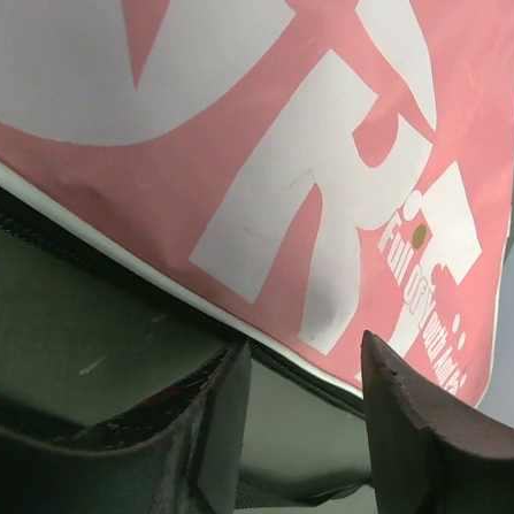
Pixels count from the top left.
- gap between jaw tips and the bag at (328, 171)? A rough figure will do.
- 0.06m
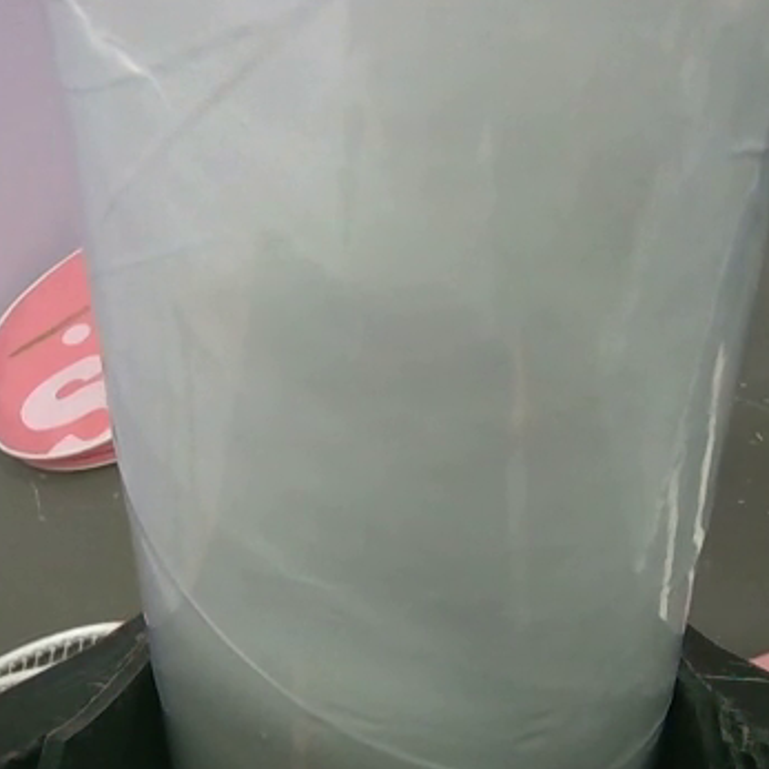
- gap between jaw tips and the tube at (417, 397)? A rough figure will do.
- 0.09m
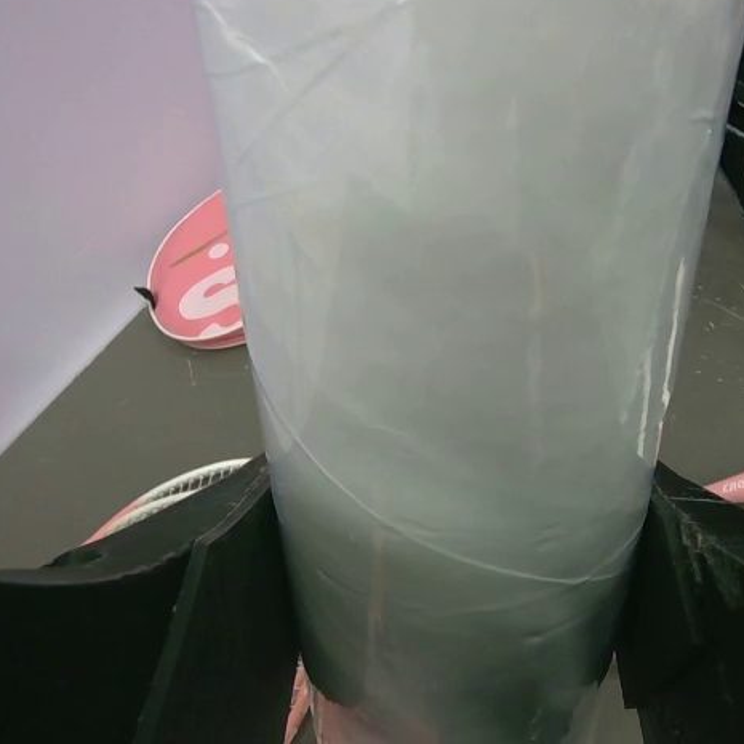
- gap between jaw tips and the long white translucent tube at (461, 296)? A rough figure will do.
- 0.09m
